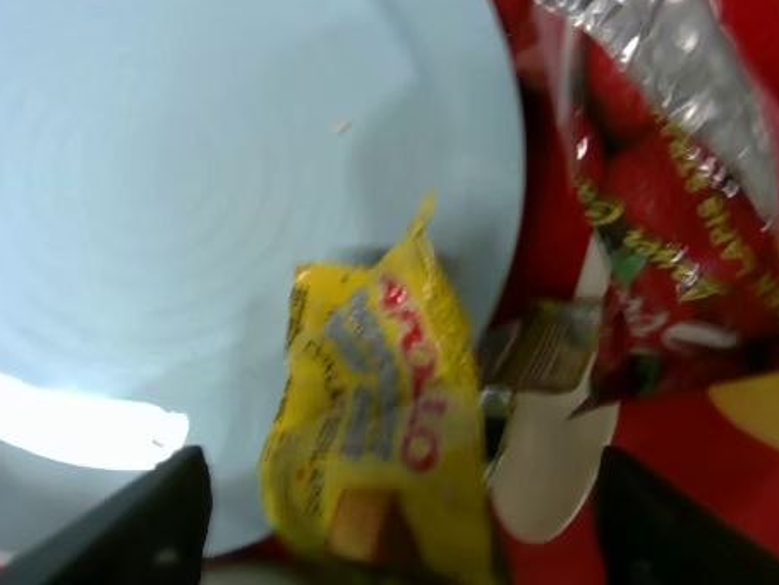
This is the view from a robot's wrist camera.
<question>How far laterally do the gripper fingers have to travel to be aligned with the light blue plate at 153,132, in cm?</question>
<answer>Left: 6.5 cm.</answer>
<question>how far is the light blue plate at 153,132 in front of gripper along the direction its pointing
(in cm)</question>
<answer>About 7.4 cm.</answer>
